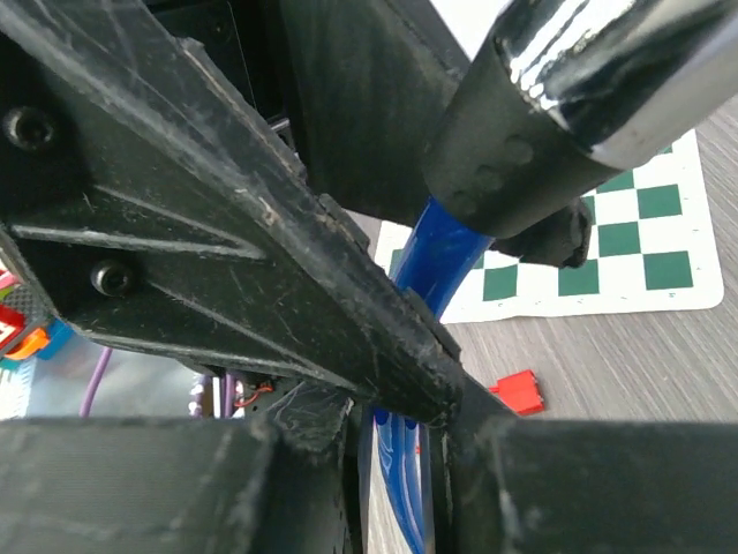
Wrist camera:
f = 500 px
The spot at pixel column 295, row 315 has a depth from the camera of 0.083 metres.
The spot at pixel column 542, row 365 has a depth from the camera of 0.423 metres.
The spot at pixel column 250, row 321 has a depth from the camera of 0.090 metres.
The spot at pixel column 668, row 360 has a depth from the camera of 0.375 metres.
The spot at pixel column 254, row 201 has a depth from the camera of 0.071 metres.
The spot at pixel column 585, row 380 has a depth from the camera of 0.399 metres.
